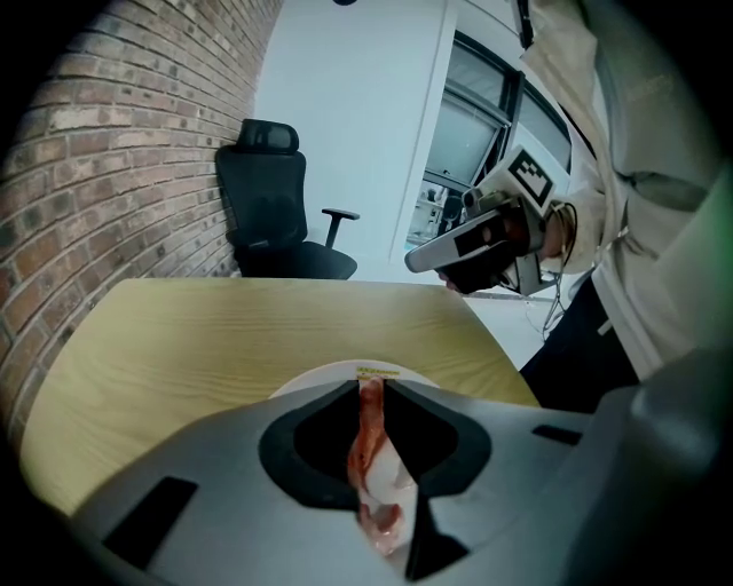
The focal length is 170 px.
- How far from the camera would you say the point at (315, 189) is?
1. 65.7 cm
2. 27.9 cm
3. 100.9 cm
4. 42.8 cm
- 3.
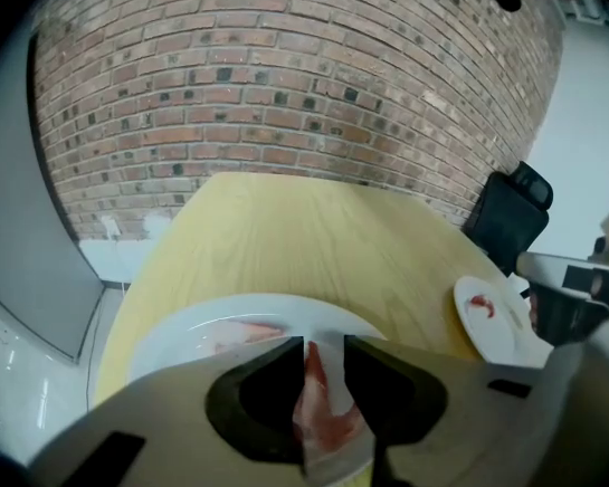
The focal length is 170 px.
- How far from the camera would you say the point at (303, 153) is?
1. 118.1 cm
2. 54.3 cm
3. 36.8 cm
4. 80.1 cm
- 2.
